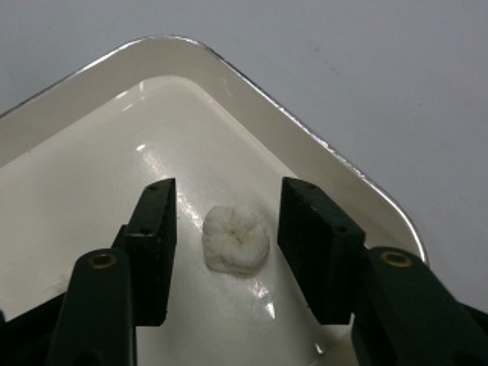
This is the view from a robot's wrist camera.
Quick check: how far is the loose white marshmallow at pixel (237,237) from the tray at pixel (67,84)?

About 99 mm

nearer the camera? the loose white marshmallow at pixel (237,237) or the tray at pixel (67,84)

The loose white marshmallow

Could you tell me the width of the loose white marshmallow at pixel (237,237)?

About 23 mm

